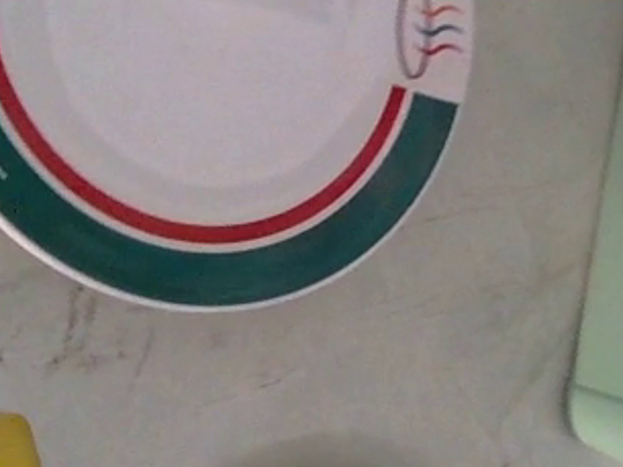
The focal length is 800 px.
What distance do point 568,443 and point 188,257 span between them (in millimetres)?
215

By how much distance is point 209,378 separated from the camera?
260 millimetres

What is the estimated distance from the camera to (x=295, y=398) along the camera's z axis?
10.96 inches

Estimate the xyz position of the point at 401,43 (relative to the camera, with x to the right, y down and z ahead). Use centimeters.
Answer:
(3.2, -6.7, 27.8)

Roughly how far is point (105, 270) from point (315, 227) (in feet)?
0.23

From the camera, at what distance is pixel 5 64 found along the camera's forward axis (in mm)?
214

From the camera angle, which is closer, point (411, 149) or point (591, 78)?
point (411, 149)

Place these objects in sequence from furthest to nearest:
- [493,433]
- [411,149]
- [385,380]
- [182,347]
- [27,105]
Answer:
[493,433] > [385,380] > [411,149] > [182,347] > [27,105]

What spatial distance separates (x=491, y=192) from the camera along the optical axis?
317mm

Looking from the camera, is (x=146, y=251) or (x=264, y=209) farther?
(x=264, y=209)

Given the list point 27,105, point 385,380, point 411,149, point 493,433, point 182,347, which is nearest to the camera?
point 27,105

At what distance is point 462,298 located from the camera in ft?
1.03

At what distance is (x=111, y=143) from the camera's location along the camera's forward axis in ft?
0.77

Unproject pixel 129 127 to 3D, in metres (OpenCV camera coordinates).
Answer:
(-0.052, -0.031, 0.235)

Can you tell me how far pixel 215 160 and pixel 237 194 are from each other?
13 mm

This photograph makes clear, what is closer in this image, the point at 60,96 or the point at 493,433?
the point at 60,96

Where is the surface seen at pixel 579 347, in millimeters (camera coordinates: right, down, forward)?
(118, 50, 351)

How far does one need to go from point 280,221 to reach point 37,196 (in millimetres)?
75

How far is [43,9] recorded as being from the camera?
21.8 cm

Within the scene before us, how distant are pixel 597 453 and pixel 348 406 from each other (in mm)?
153

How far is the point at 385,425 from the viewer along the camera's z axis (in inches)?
11.88

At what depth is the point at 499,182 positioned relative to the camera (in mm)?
319

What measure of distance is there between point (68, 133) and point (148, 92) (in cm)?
2.6
